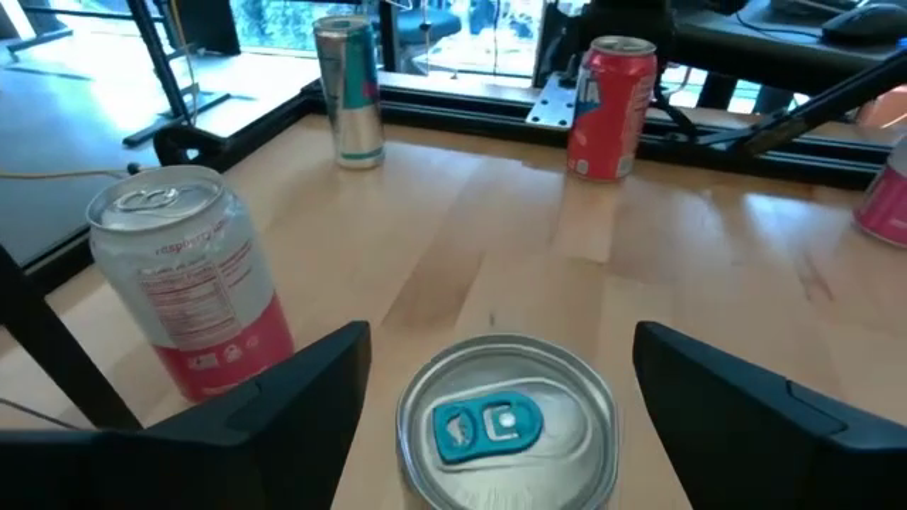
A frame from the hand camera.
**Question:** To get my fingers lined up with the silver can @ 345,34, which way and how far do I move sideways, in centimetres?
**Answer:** Left 10.8 centimetres

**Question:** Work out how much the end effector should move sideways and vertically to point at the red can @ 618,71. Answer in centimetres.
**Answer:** Right 12.2 centimetres / up 7.4 centimetres

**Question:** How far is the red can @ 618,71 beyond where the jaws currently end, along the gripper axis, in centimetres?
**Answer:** 31.4 centimetres

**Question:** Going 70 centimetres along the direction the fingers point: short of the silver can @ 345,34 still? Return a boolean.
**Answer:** False

